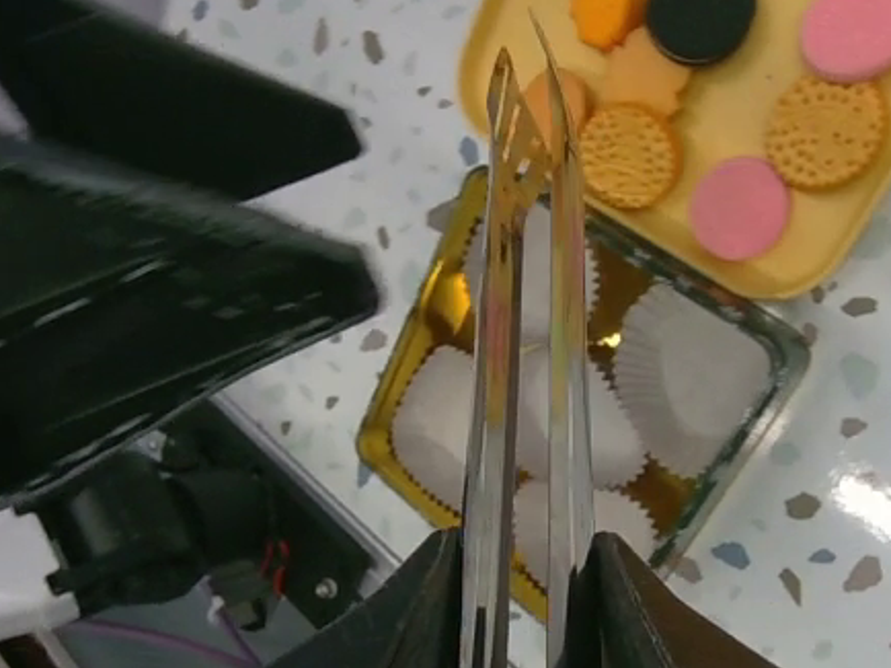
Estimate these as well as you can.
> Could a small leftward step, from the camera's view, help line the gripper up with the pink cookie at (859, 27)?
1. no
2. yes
1. no
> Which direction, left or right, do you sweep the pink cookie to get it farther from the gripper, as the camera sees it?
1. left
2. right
2. right
